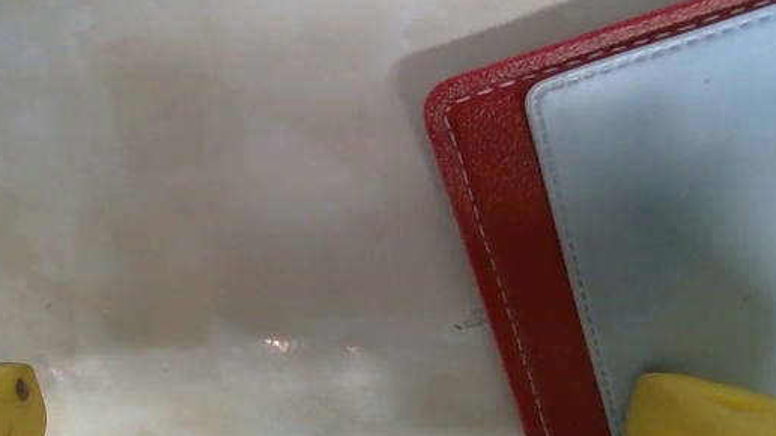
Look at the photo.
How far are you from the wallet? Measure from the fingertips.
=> About 0.057m.
